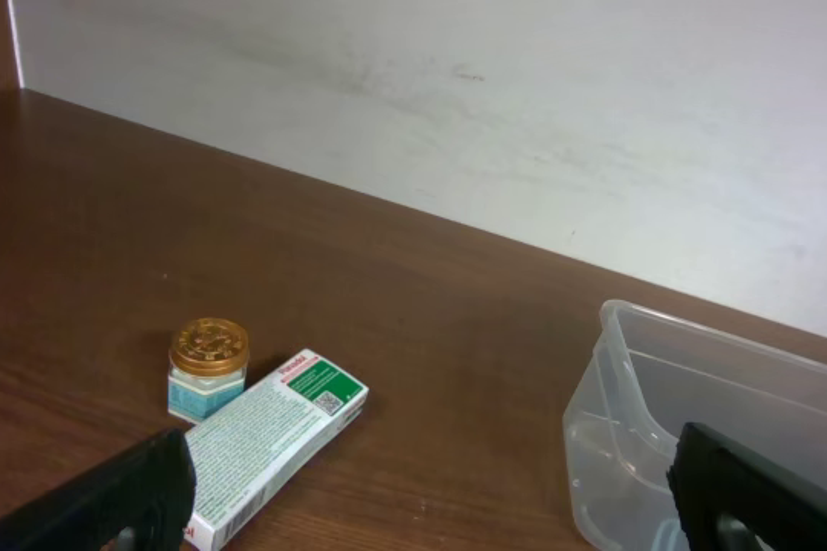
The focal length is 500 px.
The axial distance from the jaws to the gold lid near column 210, row 345 is 15.1cm.
The axial distance from the jaws to the box near column 254, row 443 is 11.5cm.
With respect to the fingers, the box near column 254, row 443 is located on the left.
With respect to the fingers, the gold lid near column 210, row 345 is located on the left.
